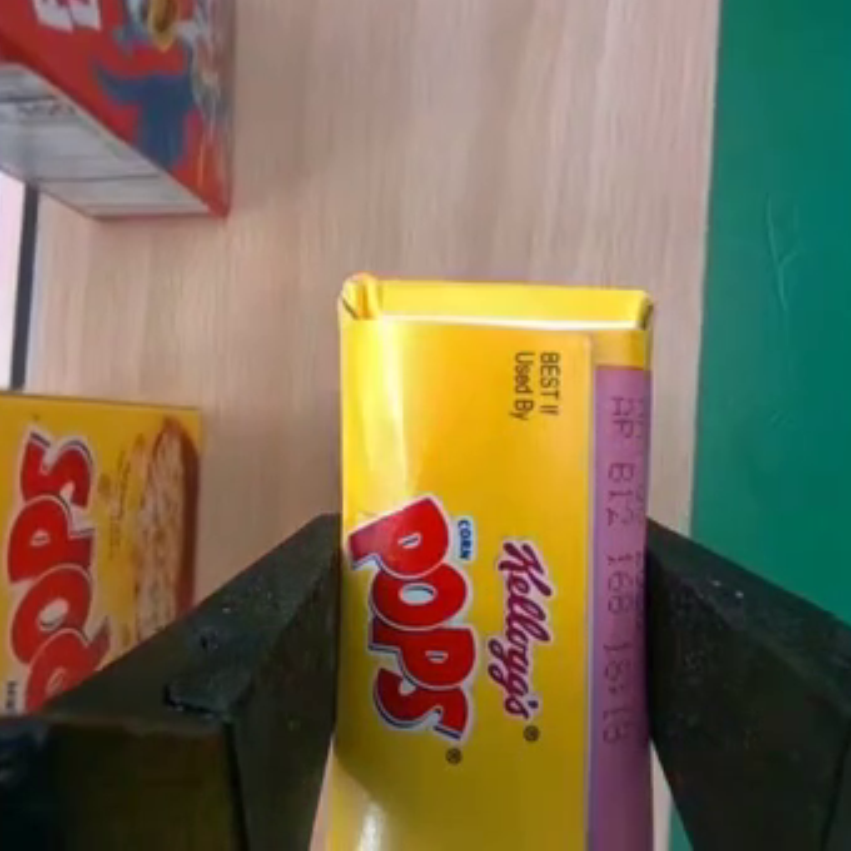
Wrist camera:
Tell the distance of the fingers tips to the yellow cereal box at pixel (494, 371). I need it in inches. ~1.3 inches.
